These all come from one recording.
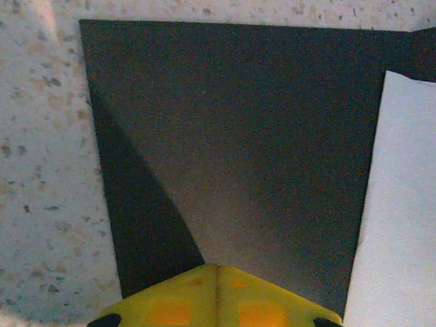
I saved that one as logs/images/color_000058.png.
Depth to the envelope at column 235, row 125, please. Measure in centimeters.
9.5 cm

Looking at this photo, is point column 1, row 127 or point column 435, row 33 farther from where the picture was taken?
Point column 435, row 33

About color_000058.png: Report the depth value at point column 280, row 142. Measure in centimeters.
10.2 cm

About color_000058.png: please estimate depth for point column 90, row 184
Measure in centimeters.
7.8 cm

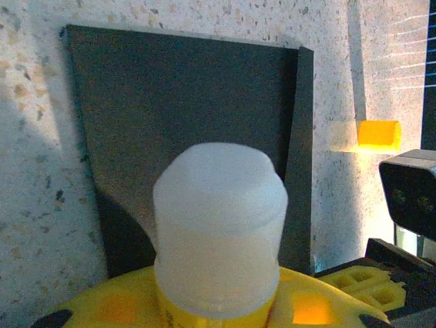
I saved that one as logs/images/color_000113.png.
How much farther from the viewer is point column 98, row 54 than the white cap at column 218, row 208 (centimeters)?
2.9 cm

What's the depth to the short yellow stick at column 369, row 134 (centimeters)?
23.2 cm

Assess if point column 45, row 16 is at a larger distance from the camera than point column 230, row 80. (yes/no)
No

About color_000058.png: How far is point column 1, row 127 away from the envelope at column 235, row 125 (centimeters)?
6.1 cm

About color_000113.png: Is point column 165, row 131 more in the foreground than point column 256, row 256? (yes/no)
No

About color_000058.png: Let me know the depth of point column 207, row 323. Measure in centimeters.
6.1 cm

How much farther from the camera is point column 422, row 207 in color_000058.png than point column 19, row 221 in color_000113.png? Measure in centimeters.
6.9 cm

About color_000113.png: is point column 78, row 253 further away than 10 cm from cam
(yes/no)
No

